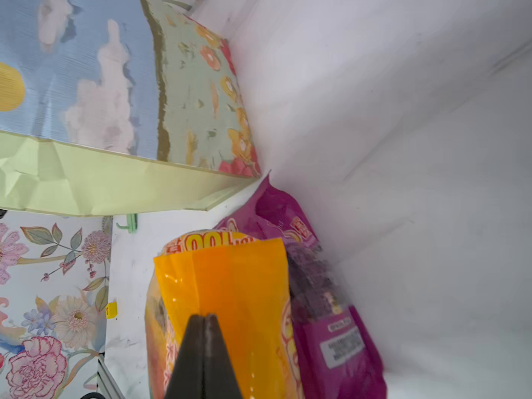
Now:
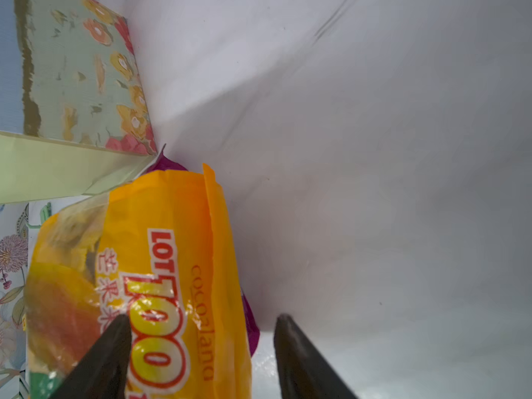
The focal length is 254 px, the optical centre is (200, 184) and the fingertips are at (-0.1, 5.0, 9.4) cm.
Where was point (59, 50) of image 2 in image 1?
[184, 80]
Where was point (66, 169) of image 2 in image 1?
[179, 188]
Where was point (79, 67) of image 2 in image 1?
[199, 95]
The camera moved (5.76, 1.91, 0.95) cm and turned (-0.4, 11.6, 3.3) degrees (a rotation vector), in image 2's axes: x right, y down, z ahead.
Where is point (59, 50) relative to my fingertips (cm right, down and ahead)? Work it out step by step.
Same point in image 1: (184, 80)
Lens distortion: small
With the camera's turn undone = (184, 80) rotated by (0.4, -11.6, -3.3) degrees = (124, 77)
Parallax in x = 124 - 59 = 65 px
Pixels from centre = 124 - 200 = -76 px
Depth = (focal length * move right - pixels from centre * move ahead) / parallax = (254 * 5.76 - (-76) * 0.95) / 65 = (1463.04 - (-72.2)) / 65 = 1535.24 / 65 = 23.6 cm
Right of the camera ≈ -13.1 cm
Down from the camera ≈ -11.6 cm
Offset = (right, down, depth) - fingertips = (-13.1, -11.6, 23.6) - (-0.1, 5.0, 9.4) = (-13.0, -16.6, 14.2) cm
Between the fingers? no
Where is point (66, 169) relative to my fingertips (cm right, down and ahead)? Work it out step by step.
Same point in image 1: (179, 188)
Lens distortion: small
With the camera's turn undone = (179, 188) rotated by (0.4, -11.6, -3.3) degrees = (126, 189)
Parallax in x = 126 - 66 = 60 px
Pixels from centre = 126 - 200 = -74 px
Depth = (focal length * move right - pixels from centre * move ahead) / parallax = (254 * 5.76 - (-74) * 0.95) / 60 = (1463.04 - (-70.3)) / 60 = 1533.34 / 60 = 25.6 cm
Right of the camera = (x - centre x) * depth / focal length = (66 - 200) * 25.6 / 254 = -13.5 cm
Down from the camera = (y - centre y) * depth / focal length = (169 - 184) * 25.6 / 254 = -1.5 cm
Offset = (right, down, depth) - fingertips = (-13.5, -1.5, 25.6) - (-0.1, 5.0, 9.4) = (-13.4, -6.5, 16.2) cm
Between the fingers? no
